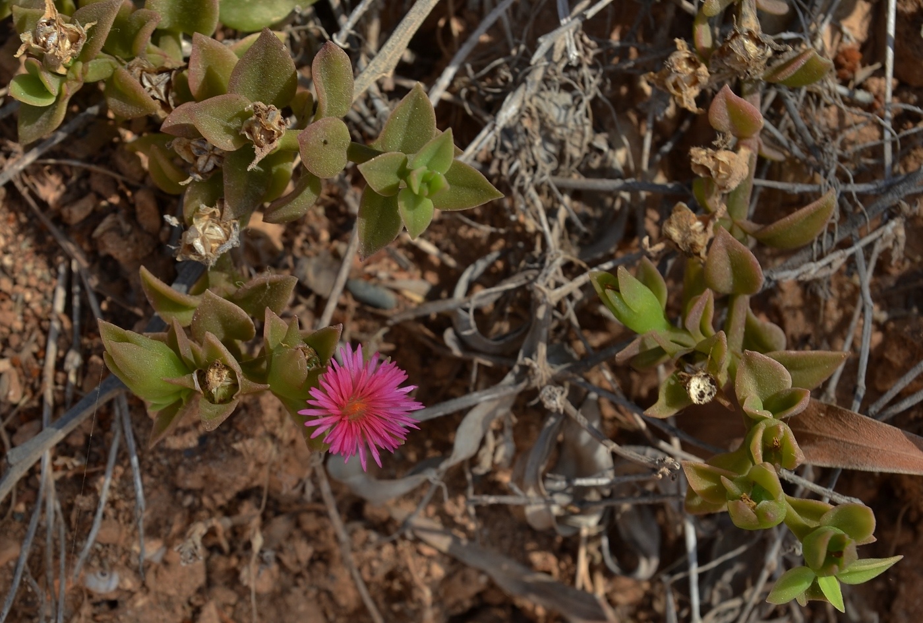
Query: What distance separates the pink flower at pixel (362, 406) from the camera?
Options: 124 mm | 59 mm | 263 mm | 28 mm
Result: 124 mm
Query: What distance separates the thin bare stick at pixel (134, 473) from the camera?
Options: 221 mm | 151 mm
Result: 151 mm
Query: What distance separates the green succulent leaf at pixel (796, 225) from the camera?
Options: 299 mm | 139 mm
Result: 139 mm
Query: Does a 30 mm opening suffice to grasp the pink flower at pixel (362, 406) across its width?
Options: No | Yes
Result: Yes
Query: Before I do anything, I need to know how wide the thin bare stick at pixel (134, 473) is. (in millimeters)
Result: 1 mm
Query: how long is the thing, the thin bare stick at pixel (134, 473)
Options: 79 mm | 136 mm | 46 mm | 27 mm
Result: 27 mm
